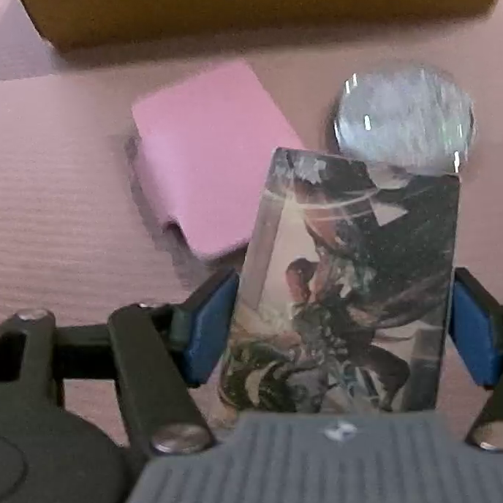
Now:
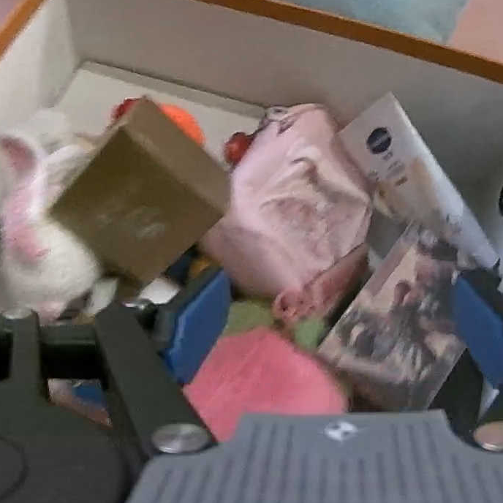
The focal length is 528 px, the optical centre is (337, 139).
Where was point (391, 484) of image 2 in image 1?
on the gripper
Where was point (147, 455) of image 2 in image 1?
on the gripper
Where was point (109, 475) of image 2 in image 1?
on the gripper
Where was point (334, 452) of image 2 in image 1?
on the gripper
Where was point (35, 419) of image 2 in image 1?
on the gripper
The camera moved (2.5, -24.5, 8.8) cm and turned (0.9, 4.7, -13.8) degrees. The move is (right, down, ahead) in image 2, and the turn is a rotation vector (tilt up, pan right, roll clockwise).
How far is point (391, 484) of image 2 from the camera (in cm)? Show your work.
Same point in image 1: it moves with the camera, so can't triangulate
Depth by eye ≈ 4.6 cm
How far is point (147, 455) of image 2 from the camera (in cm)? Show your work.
Same point in image 1: it moves with the camera, so can't triangulate
Depth by eye ≈ 5.0 cm
